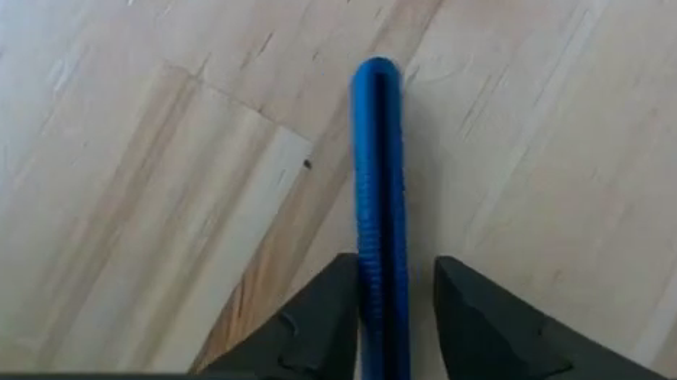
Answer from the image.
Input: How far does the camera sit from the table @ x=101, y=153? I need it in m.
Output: ~0.113 m
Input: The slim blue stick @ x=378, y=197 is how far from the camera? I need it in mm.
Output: ~99 mm
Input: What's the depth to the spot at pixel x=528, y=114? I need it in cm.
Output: ~10.9 cm
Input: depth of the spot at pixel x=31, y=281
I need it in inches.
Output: ~4.4 in
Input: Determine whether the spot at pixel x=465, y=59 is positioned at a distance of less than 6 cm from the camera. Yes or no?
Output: No
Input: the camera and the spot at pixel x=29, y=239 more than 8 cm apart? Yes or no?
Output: Yes
